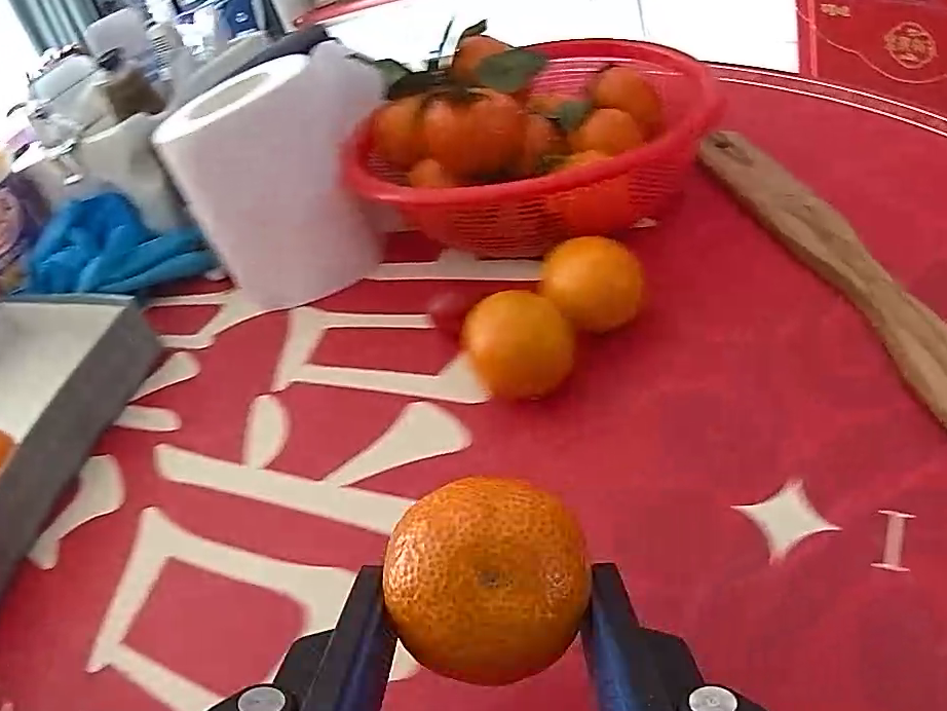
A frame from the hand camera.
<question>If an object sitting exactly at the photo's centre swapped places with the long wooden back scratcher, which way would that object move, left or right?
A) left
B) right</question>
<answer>B</answer>
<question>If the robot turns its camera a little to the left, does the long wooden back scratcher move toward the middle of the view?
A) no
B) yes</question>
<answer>A</answer>
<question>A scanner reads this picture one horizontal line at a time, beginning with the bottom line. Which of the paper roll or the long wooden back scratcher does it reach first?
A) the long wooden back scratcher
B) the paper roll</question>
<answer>A</answer>
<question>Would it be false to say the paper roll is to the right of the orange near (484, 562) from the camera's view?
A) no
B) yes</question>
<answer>B</answer>
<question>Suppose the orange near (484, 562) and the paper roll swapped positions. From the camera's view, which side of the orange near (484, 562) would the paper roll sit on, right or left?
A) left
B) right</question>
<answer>B</answer>
